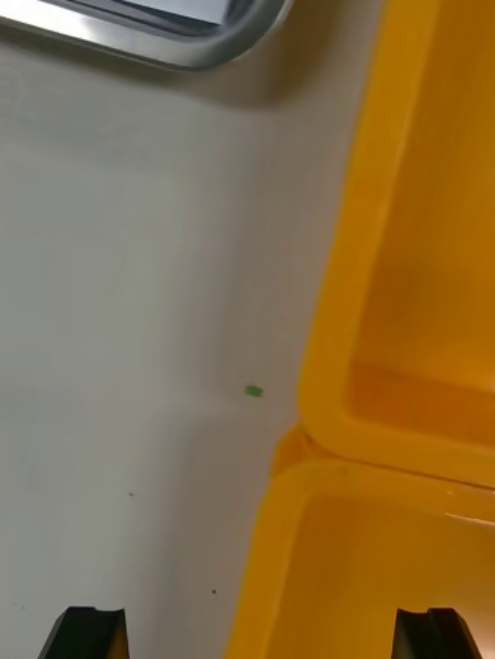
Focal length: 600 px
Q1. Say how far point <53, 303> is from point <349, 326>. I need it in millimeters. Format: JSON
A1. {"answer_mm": 143}

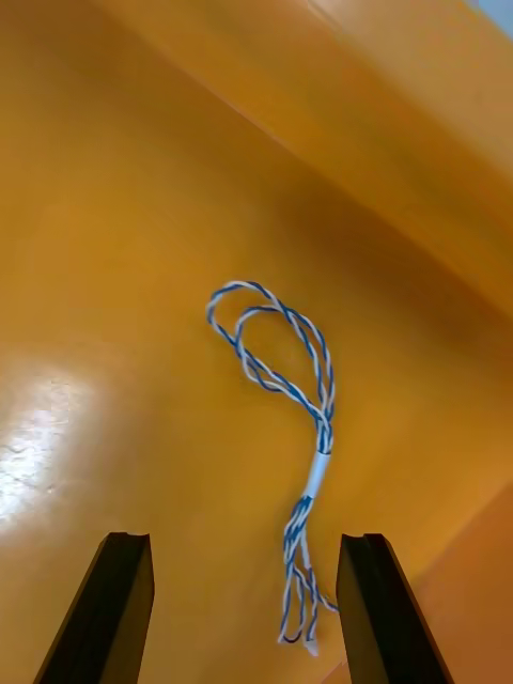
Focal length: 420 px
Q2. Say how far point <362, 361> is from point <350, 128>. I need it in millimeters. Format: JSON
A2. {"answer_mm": 75}

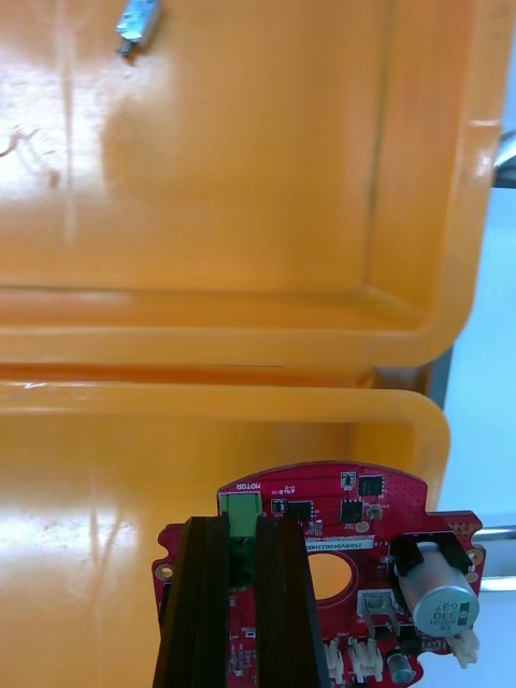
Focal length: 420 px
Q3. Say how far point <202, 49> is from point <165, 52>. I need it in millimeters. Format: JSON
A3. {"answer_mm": 18}

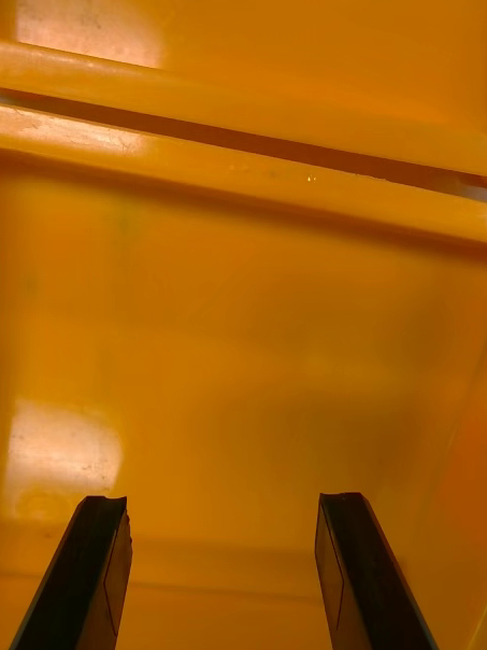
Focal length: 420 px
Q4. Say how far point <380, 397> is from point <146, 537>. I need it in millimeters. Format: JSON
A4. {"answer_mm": 183}

